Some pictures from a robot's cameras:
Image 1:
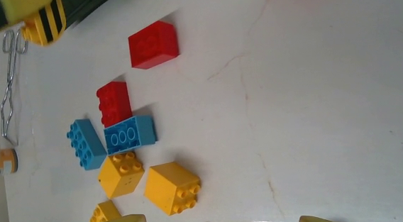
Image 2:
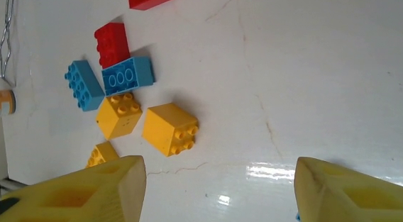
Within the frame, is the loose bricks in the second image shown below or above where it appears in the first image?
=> above
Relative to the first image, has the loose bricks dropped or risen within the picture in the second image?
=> risen
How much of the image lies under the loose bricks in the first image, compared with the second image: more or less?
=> less
